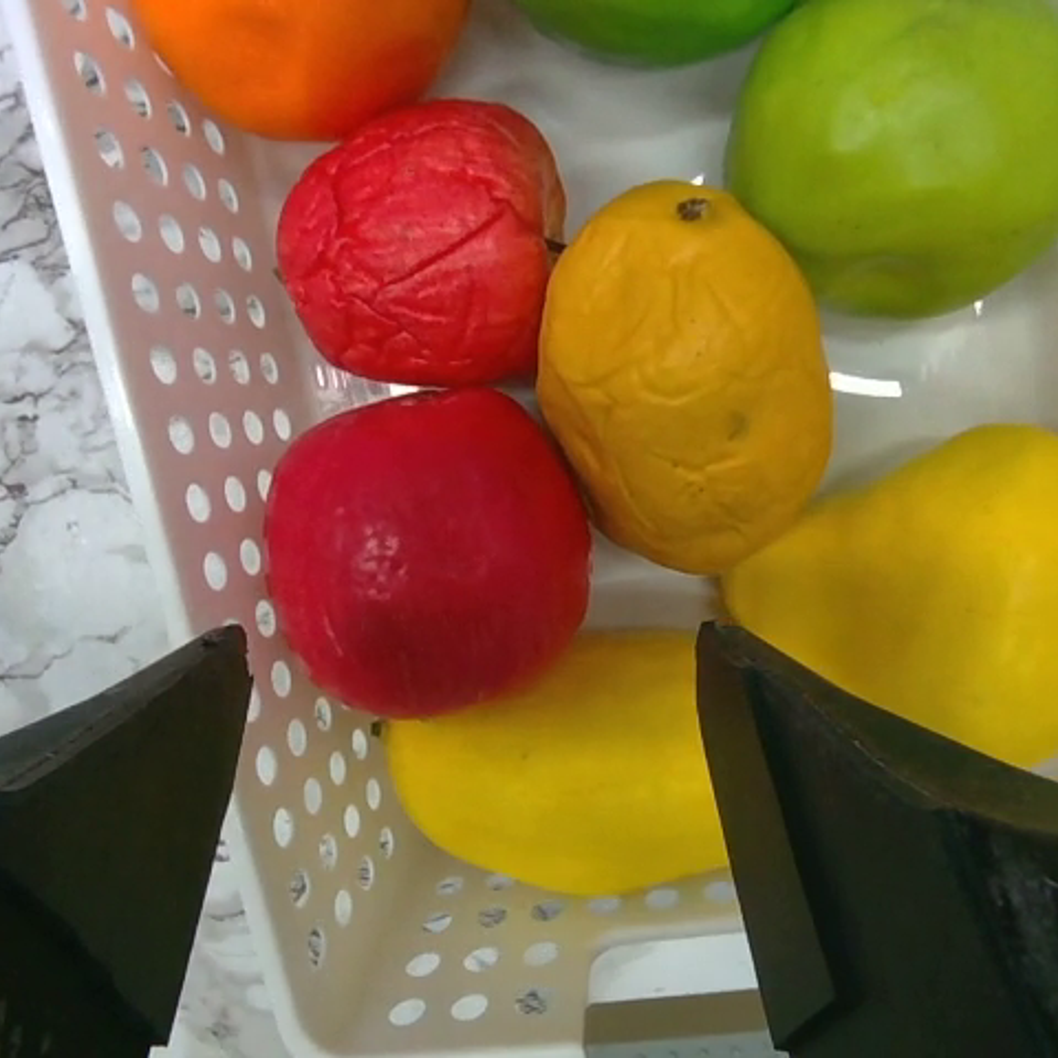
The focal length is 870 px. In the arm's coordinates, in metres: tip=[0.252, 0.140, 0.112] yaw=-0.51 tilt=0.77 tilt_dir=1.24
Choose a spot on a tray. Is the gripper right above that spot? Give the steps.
Tray: pixel (153, 287)
Going straight down, the gripper lands at: (506, 613)
Error right in the picture ≈ -0.073 m
Error up in the picture ≈ 0.068 m
Picture right, in the arm's axes = (cos(yaw), sin(yaw)) = (cos(-0.51), sin(-0.51)) = (0.873, -0.488)
Picture up, in the arm's axes = (-sin(yaw), cos(yaw)) = (0.488, 0.873)
Move = error right × picture right + error up × picture up = -0.073 × (0.873, -0.488) + 0.068 × (0.488, 0.873) = (-0.031, 0.095) m
Target = tip + move = (0.252, 0.140) + (-0.031, 0.095) = (0.221, 0.235) m
Distance to move = √((-0.031)² + 0.095²) = 0.100 m
Lined up (within 0.02 m)? 0.100 ≥ 0.02, so no
